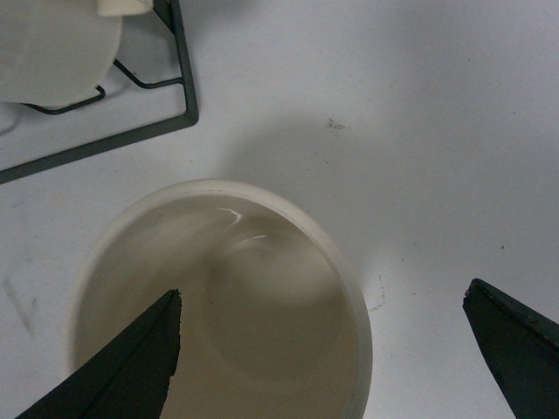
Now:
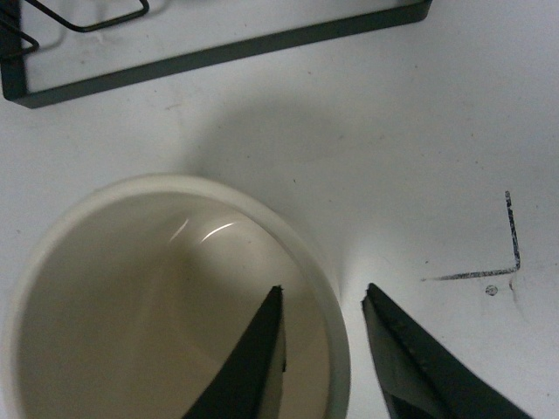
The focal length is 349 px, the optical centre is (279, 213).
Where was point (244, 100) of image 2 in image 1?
[71, 196]
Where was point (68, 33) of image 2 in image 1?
out of view
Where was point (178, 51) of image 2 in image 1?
[21, 160]
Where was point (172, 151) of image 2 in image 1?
[17, 241]
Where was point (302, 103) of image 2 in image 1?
[112, 196]
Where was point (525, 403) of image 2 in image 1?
out of view
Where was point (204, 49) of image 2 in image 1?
[40, 157]
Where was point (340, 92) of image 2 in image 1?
[139, 185]
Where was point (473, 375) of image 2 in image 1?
on the gripper
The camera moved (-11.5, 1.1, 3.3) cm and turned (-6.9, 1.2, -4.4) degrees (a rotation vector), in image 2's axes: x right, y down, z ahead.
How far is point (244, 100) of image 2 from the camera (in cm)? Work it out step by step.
Match in image 1: (71, 196)
Lens distortion: small
Corrected for the turn = (71, 196) rotated by (6.9, -1.2, 4.4) degrees = (61, 136)
Parallax in x = 61 - 244 = -183 px
Pixels from centre = 61 - 279 = -218 px
Depth = (focal length × move right - pixels from centre × move ahead) / parallax = (349 × (-11.5) - (-218) × 3.3) / (-183) = (-4013.5 - (-719.4)) / (-183) = -3294.1 / (-183) = 18.0 cm
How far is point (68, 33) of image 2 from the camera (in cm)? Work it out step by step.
Match in image 1: out of view, so can't triangulate
Depth by eye ≈ 18.9 cm
